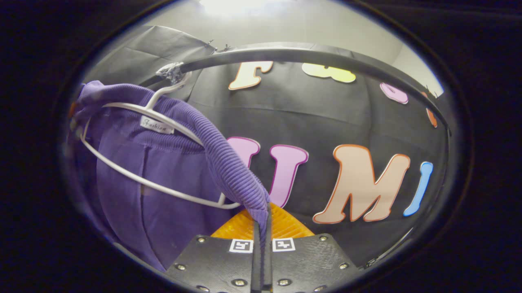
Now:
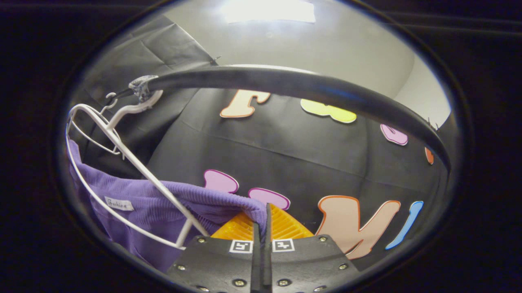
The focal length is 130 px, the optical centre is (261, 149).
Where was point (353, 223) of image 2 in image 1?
[368, 174]
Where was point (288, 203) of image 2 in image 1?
[306, 156]
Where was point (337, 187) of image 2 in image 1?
[348, 138]
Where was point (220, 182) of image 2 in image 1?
[242, 146]
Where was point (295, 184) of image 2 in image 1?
[310, 137]
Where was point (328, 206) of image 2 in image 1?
[342, 155]
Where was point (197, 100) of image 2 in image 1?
[202, 81]
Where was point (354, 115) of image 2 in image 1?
[353, 75]
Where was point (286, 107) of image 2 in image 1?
[290, 73]
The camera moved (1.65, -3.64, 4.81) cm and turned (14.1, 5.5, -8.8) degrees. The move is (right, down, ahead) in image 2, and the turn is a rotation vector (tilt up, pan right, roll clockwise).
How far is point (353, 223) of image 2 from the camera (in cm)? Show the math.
Match in image 1: (368, 174)
Lens distortion: too large to triangulate
Depth by eye ~ 23.6 cm
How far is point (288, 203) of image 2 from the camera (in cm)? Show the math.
Match in image 1: (306, 156)
Lens distortion: too large to triangulate
Depth by eye ~ 31.6 cm
